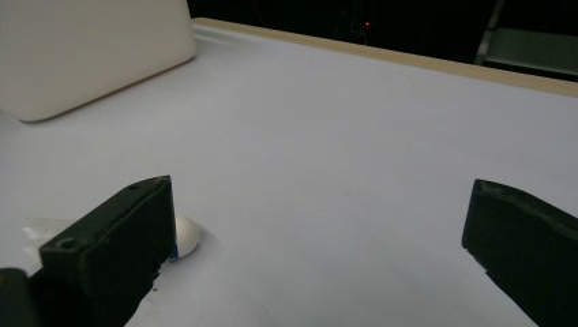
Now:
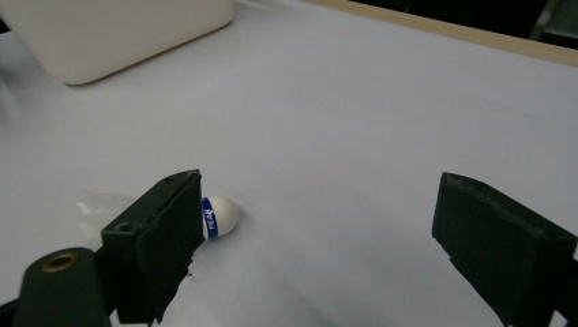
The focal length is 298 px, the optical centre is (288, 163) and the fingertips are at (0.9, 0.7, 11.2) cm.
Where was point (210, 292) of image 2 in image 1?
[169, 314]
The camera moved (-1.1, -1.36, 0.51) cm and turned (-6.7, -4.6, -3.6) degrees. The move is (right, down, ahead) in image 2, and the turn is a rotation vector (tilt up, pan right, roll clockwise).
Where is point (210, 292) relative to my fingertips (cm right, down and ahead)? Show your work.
In image 1: (169, 314)
Lens distortion: small
Corrected for the turn = (169, 314) rotated by (6.7, 4.6, 3.6) degrees = (193, 263)
Disparity in y = 263 - 292 = -29 px
Pixels from centre = 263 - 163 = 100 px
Depth = (focal length × move down - pixels from centre × move ahead) / disparity = (298 × (-1.36) - 100 × 0.51) / (-29) = (-405.28 - 51) / (-29) = -456.28 / (-29) = 15.7 cm
Right of the camera = (x - centre x) × depth / focal length = (210 - 288) × 15.7 / 298 = -4.1 cm
Down from the camera = (y - centre y) × depth / focal length = (292 - 163) × 15.7 / 298 = 6.8 cm
From the fingertips = (right, down, depth) - fingertips = (-4.1, 6.8, 15.7) - (0.9, 0.7, 11.2) = (-5.0, 6.1, 4.5) cm
Between the fingers? no
